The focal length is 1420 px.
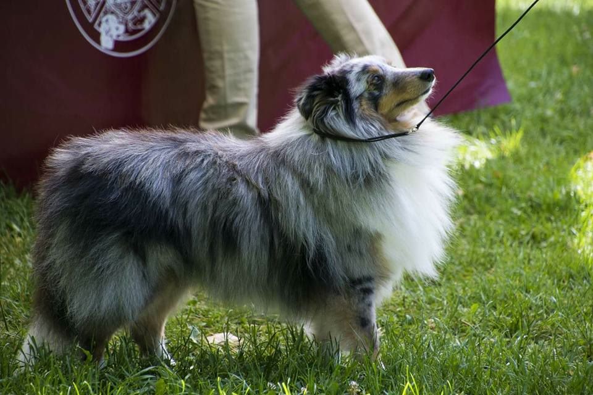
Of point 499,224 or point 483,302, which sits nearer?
point 483,302

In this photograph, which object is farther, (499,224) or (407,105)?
(499,224)

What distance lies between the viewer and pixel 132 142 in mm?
6238

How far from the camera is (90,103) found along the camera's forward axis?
9812 millimetres

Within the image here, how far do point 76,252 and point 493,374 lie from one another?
1797mm

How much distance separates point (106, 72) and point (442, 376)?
455 centimetres

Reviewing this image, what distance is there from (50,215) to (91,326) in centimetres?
49

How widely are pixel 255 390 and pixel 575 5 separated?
13.5 m

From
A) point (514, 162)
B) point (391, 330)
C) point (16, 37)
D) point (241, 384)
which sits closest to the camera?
point (241, 384)

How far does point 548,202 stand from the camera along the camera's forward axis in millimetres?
9570

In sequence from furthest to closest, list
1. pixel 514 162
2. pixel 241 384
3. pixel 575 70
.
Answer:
pixel 575 70 > pixel 514 162 > pixel 241 384

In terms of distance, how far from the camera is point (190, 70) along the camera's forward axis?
32.7ft

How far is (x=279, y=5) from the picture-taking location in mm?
10250

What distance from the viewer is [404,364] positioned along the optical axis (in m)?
5.91

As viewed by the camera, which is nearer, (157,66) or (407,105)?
(407,105)

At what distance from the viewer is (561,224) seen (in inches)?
358

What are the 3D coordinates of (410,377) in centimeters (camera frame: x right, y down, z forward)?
(46, 73, 572)

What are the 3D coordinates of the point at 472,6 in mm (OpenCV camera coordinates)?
(1469, -1598, 11836)

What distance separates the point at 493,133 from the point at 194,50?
3.42 m

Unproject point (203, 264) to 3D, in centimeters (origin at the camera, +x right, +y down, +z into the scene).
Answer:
(-40, 29, 605)

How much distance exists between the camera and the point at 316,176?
6.05 m

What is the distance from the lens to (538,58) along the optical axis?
1509 cm

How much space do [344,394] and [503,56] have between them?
10.4m
